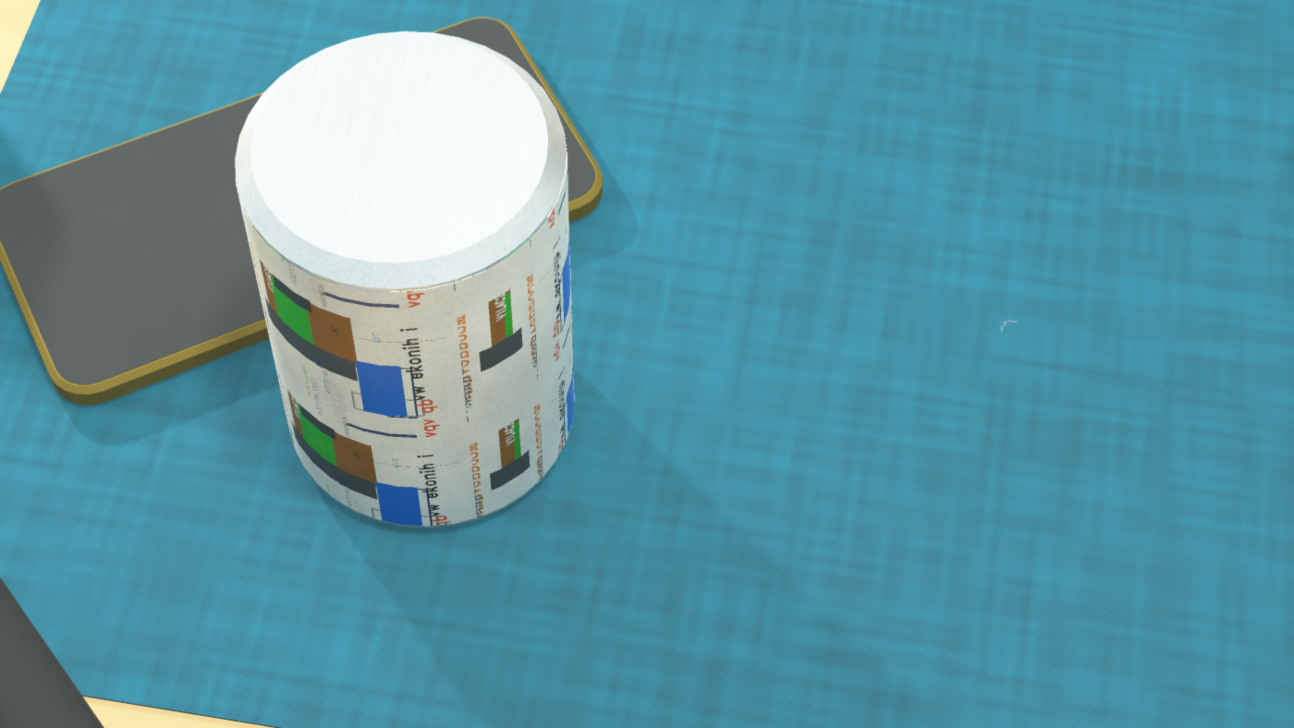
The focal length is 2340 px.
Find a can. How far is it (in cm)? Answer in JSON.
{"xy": [414, 273], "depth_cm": 50.3}
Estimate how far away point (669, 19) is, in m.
0.690
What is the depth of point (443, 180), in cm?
51.5
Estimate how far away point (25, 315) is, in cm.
61.9
